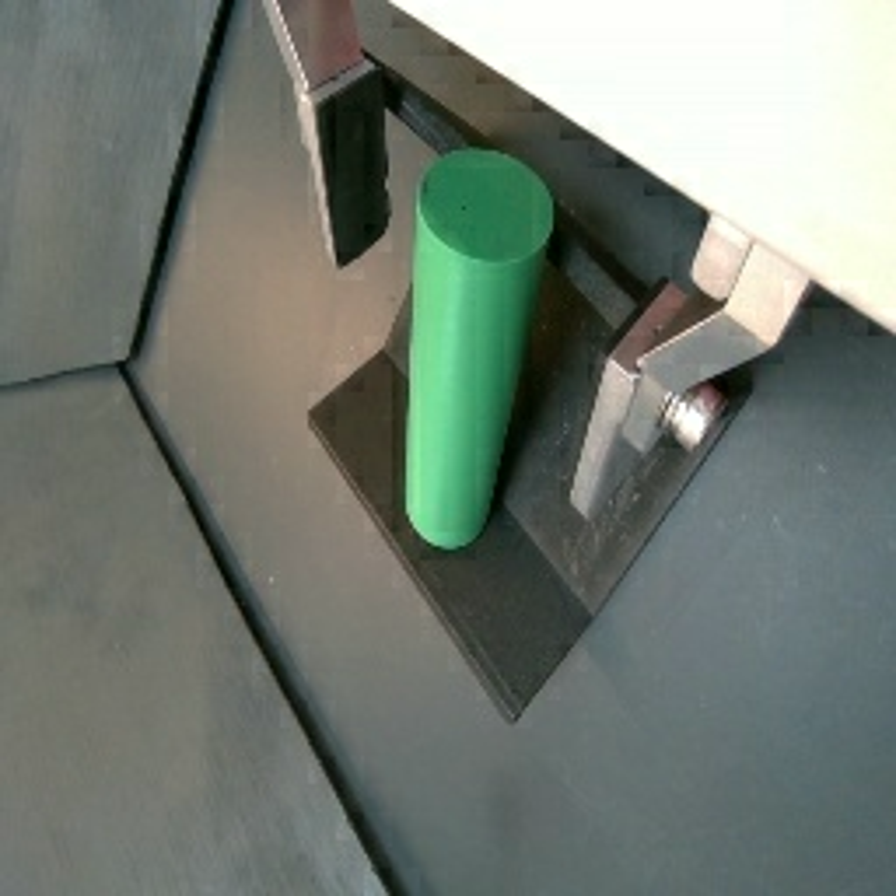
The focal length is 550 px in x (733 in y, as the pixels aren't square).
will need to grip the smooth green cylindrical peg located at (484, 218), how wide is it
Tell me briefly. Probably around 30 mm.
